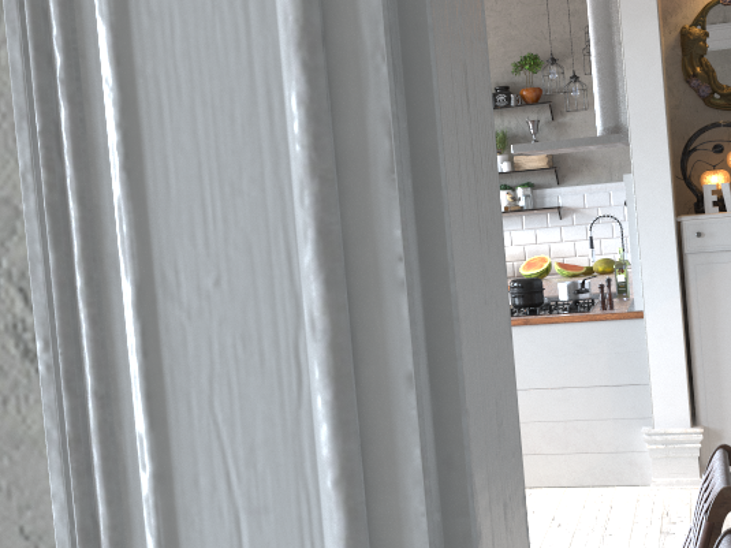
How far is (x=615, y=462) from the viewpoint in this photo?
19.6 feet

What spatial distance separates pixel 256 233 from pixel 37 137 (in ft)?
0.41

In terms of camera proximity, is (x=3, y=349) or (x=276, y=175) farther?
(x=3, y=349)

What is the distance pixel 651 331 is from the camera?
5837 mm

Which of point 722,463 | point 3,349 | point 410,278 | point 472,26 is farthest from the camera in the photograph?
point 722,463

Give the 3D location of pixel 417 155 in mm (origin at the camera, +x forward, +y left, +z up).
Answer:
(580, -25, 57)

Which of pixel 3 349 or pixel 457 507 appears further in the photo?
pixel 3 349

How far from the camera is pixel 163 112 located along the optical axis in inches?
23.1

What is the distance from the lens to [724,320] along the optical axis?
5792mm

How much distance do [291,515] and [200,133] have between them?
19cm

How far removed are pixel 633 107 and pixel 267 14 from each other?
542cm

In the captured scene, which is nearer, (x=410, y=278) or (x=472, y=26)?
(x=410, y=278)

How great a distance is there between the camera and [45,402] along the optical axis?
606 millimetres

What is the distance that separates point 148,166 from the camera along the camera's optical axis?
59 cm

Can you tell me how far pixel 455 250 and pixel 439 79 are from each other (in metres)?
0.08

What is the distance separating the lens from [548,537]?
518 centimetres

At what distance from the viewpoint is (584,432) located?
6.00m

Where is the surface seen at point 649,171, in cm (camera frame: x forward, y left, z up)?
(579, -134, 49)

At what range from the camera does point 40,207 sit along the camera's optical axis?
60 cm

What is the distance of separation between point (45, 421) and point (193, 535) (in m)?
0.09

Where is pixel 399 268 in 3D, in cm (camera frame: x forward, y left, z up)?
(56, -2, 0)

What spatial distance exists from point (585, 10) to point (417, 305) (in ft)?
29.4

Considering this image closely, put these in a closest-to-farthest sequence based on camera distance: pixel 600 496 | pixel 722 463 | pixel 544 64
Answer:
pixel 722 463
pixel 600 496
pixel 544 64
